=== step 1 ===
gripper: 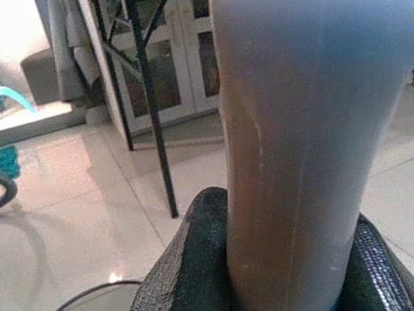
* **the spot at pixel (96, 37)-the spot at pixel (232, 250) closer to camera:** spot at pixel (232, 250)
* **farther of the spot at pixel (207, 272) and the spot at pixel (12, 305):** spot at pixel (12, 305)
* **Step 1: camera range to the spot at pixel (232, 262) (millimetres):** 63
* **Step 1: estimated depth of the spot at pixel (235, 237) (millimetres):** 61
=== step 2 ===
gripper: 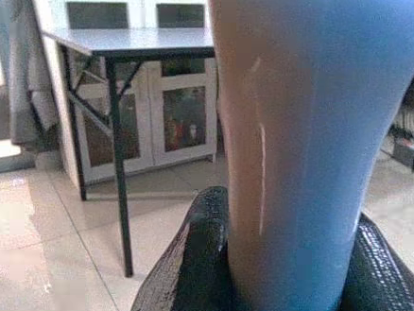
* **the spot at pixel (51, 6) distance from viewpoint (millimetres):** 1369
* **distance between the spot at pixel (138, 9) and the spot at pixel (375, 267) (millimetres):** 1576
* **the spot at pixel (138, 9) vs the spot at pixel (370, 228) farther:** spot at pixel (138, 9)
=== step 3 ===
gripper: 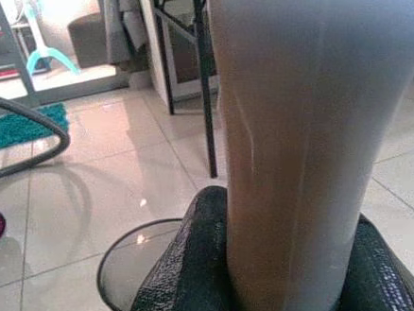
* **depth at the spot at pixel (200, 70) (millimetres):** 1087
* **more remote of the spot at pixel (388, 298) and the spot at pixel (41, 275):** spot at pixel (41, 275)
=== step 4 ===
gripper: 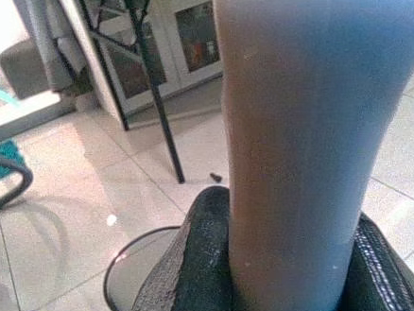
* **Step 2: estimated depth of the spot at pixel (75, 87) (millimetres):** 1347
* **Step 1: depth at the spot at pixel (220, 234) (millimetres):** 67
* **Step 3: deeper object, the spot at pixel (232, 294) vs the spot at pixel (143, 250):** spot at pixel (143, 250)
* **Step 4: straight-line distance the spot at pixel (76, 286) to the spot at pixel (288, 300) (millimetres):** 1131
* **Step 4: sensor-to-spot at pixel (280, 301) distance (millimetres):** 59
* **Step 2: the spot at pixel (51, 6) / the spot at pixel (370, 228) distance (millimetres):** 1504
